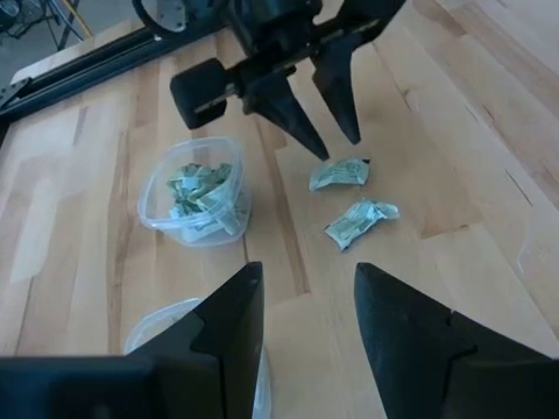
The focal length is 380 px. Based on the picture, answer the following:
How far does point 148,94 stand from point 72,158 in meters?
0.128

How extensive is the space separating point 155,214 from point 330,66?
7.35 inches

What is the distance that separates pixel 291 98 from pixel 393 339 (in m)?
0.216

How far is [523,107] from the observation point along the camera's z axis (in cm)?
29.8

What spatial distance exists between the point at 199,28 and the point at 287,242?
1.274 ft

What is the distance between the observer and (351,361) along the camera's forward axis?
23.4 cm

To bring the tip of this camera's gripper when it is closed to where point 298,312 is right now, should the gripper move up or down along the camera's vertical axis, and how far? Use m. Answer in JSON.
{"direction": "down", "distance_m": 0.051}

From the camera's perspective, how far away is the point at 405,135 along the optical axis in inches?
12.55

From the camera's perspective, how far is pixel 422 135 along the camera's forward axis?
0.313 m

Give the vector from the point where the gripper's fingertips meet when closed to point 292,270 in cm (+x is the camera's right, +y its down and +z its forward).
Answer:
(0.1, 2.5, 17.1)

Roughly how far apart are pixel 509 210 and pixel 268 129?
225 millimetres

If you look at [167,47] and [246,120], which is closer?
[246,120]

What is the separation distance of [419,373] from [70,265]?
38.3cm

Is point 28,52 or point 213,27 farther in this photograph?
point 28,52

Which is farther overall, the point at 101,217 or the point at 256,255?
the point at 101,217

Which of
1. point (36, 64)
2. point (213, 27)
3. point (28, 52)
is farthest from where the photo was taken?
point (28, 52)

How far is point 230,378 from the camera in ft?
0.209

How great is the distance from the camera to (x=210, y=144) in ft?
1.291

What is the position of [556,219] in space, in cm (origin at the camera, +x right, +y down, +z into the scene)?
(17.9, 0.6, 24.4)

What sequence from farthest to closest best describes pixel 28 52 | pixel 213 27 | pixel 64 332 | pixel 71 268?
pixel 28 52 → pixel 213 27 → pixel 71 268 → pixel 64 332

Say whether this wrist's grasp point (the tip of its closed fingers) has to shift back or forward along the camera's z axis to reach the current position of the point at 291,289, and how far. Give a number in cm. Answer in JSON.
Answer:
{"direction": "forward", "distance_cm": 16.3}

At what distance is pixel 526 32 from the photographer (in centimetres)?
34.3

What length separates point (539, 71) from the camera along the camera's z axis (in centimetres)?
31.3

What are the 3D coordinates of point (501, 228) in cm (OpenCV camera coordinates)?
(14.8, 1.3, 25.1)

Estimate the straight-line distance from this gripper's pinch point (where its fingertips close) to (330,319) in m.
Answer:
0.154

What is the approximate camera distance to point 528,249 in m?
0.239

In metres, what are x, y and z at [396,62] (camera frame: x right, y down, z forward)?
(0.115, -0.145, 0.374)
